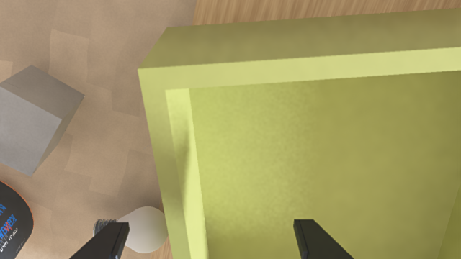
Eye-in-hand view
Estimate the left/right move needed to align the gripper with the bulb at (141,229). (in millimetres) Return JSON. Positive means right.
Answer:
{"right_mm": -43}
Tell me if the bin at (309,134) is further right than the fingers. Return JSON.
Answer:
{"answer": true}
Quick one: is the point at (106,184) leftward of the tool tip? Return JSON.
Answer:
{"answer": true}
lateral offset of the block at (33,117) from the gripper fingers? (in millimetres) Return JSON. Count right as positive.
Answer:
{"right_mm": -83}
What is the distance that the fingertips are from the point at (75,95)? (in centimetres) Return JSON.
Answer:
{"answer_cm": 10.0}
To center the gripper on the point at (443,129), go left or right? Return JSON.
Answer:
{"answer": "right"}
